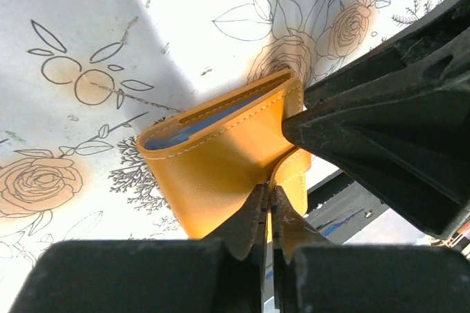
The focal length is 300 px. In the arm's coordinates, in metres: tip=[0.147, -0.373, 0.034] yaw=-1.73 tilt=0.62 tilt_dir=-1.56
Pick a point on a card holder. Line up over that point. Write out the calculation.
Card holder: pixel (216, 150)
Going straight down, the gripper lands at: (245, 163)
Offset right in the image ~ -0.021 m
Offset up in the image ~ 0.033 m
Image right, in the arm's axes = (cos(yaw), sin(yaw)) = (cos(-1.73), sin(-1.73)) = (-0.159, -0.987)
Image up, in the arm's axes = (-sin(yaw), cos(yaw)) = (0.987, -0.159)
Move = offset right * image right + offset up * image up = -0.021 * (-0.159, -0.987) + 0.033 * (0.987, -0.159) = (0.036, 0.015) m
Goal = tip + move = (0.147, -0.373) + (0.036, 0.015) = (0.183, -0.358) m
Distance to move = sqrt(0.036**2 + 0.015**2) = 0.039 m
Lined up already (within 0.02 m)? 0.039 >= 0.02, so no
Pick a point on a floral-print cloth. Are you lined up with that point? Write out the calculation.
Floral-print cloth: pixel (106, 55)
Going straight down, the gripper lands at: (245, 163)
Offset right in the image ~ -0.044 m
Offset up in the image ~ 0.075 m
Image right, in the arm's axes = (cos(yaw), sin(yaw)) = (cos(-1.73), sin(-1.73)) = (-0.159, -0.987)
Image up, in the arm's axes = (-sin(yaw), cos(yaw)) = (0.987, -0.159)
Move = offset right * image right + offset up * image up = -0.044 * (-0.159, -0.987) + 0.075 * (0.987, -0.159) = (0.081, 0.032) m
Goal = tip + move = (0.147, -0.373) + (0.081, 0.032) = (0.228, -0.341) m
Distance to move = sqrt(0.081**2 + 0.032**2) = 0.087 m
Lined up (within 0.02 m)? 0.087 >= 0.02, so no
